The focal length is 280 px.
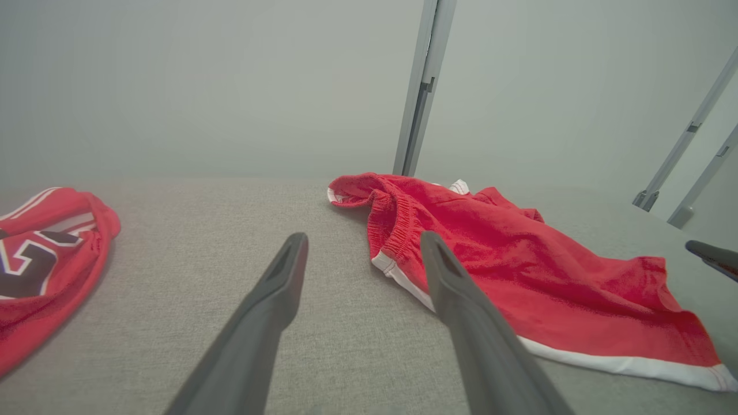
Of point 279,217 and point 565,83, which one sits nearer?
point 279,217

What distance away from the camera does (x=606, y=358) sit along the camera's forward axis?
20.4 cm

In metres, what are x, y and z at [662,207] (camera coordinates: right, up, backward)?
(1.062, -0.026, -0.977)

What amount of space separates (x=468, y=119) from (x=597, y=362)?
2.037 ft

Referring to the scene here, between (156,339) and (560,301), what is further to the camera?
(560,301)

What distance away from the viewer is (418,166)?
760 millimetres

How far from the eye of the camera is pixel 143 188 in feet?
1.130

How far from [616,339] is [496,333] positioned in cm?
24.2

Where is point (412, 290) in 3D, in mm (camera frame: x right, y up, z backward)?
(37, -75, -236)

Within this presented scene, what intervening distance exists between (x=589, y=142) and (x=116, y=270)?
1093mm

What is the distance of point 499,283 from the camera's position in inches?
9.91

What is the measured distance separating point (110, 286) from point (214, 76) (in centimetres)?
45.9

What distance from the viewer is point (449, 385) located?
0.181 metres

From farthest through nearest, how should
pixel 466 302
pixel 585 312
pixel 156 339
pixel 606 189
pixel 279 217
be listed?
pixel 606 189
pixel 279 217
pixel 585 312
pixel 156 339
pixel 466 302

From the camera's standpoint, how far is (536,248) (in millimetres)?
252

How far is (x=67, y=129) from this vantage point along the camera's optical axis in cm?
51.0

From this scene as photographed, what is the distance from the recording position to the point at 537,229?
0.257 metres

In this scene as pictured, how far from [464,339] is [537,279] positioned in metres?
0.223

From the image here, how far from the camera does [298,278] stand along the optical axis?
9.0cm

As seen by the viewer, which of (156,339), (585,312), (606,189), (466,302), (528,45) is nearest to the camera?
(466,302)

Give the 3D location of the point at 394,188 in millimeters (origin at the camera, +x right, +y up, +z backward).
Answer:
(27, 12, -289)

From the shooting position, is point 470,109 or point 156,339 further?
point 470,109

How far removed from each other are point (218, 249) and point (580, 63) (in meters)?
0.909
